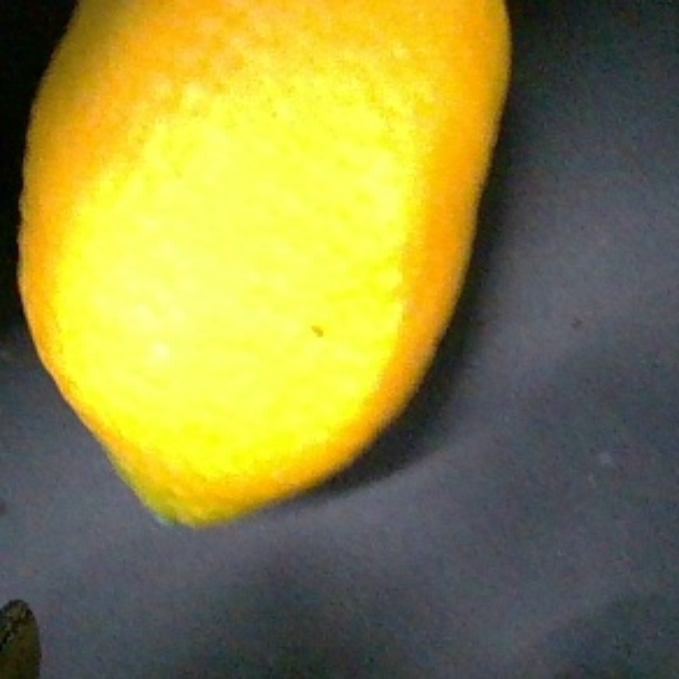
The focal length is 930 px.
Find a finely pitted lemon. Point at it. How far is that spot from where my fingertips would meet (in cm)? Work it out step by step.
Where the fingertips would meet: pixel (416, 642), depth ≈ 10.0 cm
Finely pitted lemon: pixel (261, 191), depth ≈ 9.5 cm
Ahead = object depth - fingertip depth = 9.5 - 10.0 = -0.5 cm
Right of the fingertips ≈ -1.6 cm
Down from the fingertips ≈ -4.7 cm
Straight-line distance = √(ahead² + right² + down²) = √((-0.5)² + (-1.6)² + (-4.7)²) = 5.0 cm
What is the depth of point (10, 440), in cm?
15.2
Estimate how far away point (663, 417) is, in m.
0.141
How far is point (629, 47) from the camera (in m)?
0.141
